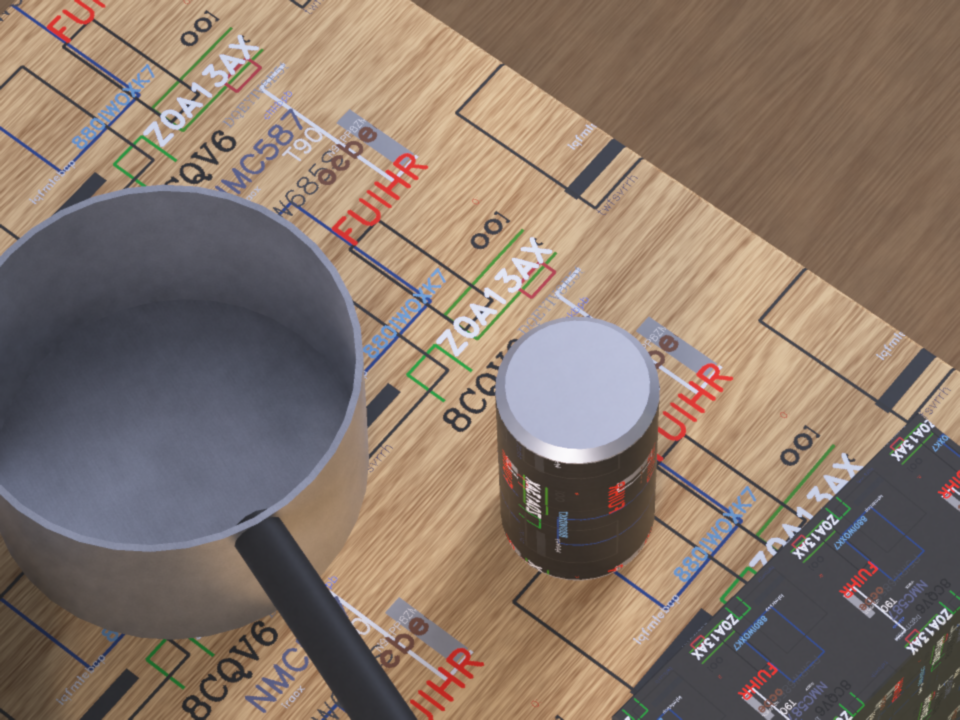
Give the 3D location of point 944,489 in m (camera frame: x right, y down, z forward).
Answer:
(0.169, 0.047, 1.344)

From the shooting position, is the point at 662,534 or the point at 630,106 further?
the point at 630,106

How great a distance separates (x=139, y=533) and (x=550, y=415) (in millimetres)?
213

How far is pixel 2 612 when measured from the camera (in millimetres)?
1573

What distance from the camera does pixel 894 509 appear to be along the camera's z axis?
1.341 metres

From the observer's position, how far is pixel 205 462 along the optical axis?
160.0cm

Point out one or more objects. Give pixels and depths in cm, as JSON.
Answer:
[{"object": "can", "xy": [577, 447], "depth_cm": 146.7}]

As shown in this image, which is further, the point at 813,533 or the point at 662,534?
the point at 662,534

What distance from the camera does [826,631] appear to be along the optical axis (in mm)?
1319

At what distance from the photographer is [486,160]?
167.1 cm

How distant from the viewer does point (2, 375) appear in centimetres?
159.3

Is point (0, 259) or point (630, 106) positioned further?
point (630, 106)

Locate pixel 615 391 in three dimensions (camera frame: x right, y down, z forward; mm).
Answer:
(54, 13, 1478)

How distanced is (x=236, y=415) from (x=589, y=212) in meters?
0.186

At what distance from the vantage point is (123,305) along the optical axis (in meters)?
1.632

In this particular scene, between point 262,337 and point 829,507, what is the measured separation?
0.367 metres

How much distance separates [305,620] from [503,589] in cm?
14.1

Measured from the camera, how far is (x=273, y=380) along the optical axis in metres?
1.617
